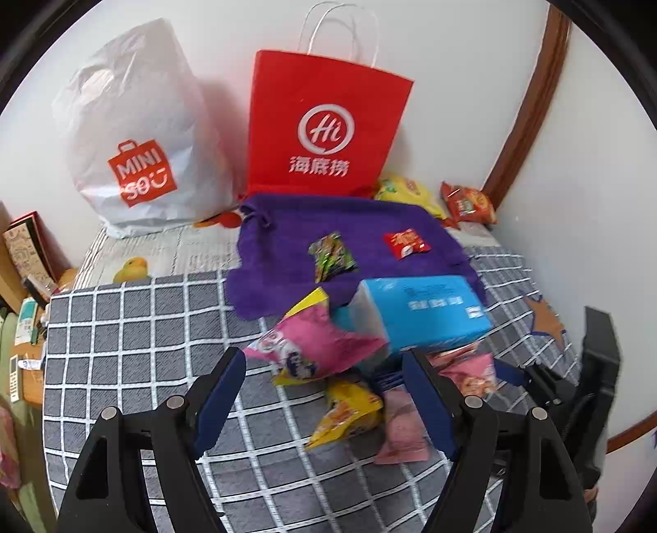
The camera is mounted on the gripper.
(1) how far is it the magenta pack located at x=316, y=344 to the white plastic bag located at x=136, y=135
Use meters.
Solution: Estimated: 0.320 meters.
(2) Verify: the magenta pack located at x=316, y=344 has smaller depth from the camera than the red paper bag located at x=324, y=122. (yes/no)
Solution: yes
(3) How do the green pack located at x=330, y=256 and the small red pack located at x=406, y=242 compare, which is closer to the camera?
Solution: It looks like the green pack is nearer.
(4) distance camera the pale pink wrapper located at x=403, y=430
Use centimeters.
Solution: That's 18.6 centimeters.
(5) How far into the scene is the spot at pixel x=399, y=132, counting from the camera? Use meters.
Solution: Its depth is about 0.457 meters.
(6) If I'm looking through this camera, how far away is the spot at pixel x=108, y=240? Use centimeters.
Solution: About 29.7 centimeters from the camera.
